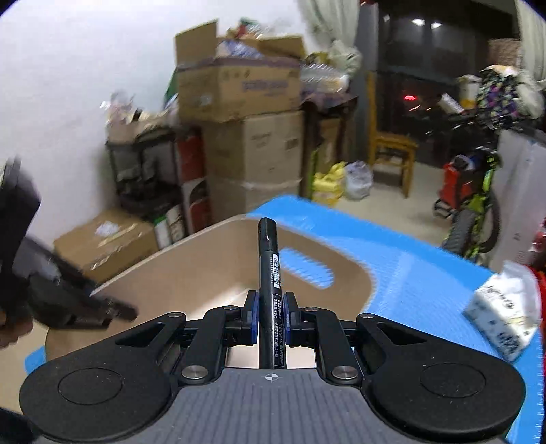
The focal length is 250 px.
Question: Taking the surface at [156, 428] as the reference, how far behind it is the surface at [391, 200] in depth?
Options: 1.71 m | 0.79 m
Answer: 1.71 m

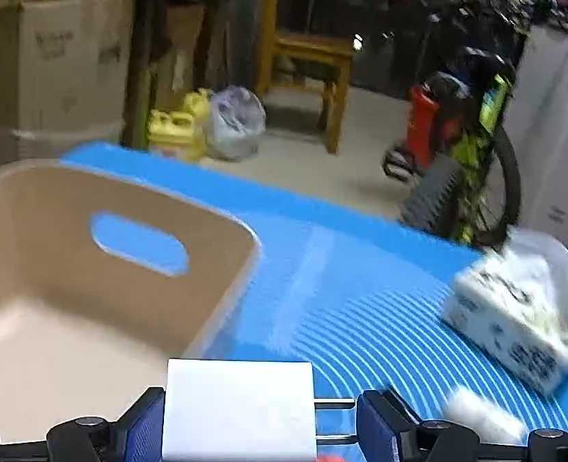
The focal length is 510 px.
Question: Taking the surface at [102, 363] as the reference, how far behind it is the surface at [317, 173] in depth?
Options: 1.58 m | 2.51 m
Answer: 1.58 m

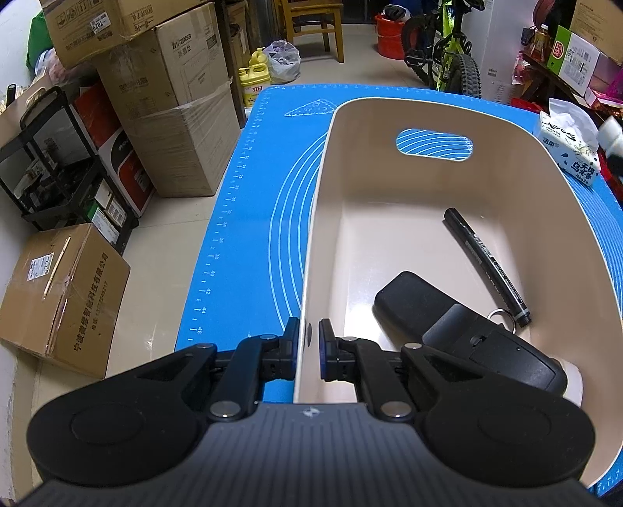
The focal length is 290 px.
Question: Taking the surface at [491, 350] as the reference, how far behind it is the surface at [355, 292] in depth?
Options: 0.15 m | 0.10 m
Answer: 0.10 m

